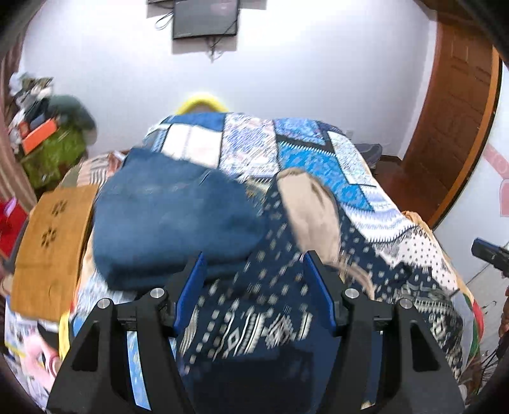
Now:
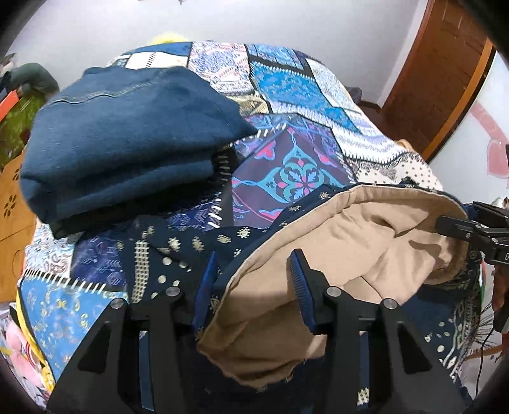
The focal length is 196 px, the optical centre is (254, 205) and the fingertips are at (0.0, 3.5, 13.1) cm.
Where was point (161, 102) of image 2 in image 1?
[205, 211]
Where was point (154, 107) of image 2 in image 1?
[200, 215]
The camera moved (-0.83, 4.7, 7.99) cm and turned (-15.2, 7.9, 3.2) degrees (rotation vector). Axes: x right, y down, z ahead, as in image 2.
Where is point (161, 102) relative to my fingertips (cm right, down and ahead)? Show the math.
In image 1: (205, 211)
Lens distortion: too large to triangulate
Estimated depth ≈ 14.6 cm
Right of the camera ≈ -8.6 cm
Down from the camera ≈ -9.5 cm
From the fingertips = (right, down, depth) − fingertips = (-8.6, -9.5, 14.6) − (0.0, 3.5, 13.1) = (-8.6, -13.0, 1.5) cm
Would closing now pinch that exact spot? no
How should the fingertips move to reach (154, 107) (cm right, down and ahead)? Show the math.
In image 1: (200, 215)
Lens distortion: too large to triangulate
Estimated depth ≈ 14.0 cm
Right of the camera ≈ -8.9 cm
Down from the camera ≈ -8.7 cm
From the fingertips = (right, down, depth) − fingertips = (-8.9, -8.7, 14.0) − (0.0, 3.5, 13.1) = (-8.9, -12.2, 0.9) cm
Would closing now pinch that exact spot? no
